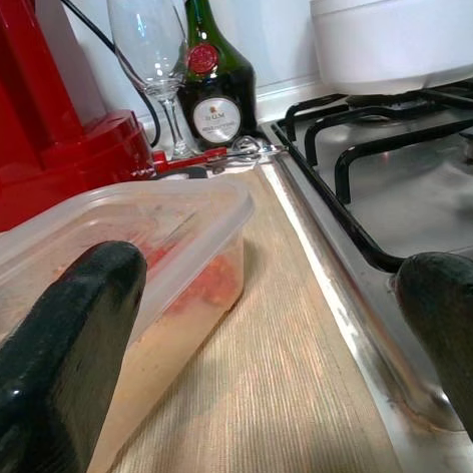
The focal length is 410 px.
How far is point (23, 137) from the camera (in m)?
0.387
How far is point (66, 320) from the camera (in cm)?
6.5
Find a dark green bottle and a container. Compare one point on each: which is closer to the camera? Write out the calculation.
Dark green bottle: pixel (216, 95), depth: about 46.9 cm
Container: pixel (379, 45), depth: about 36.4 cm
Compare the depths: 36.4 < 46.9
Answer: container
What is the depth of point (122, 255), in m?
0.090
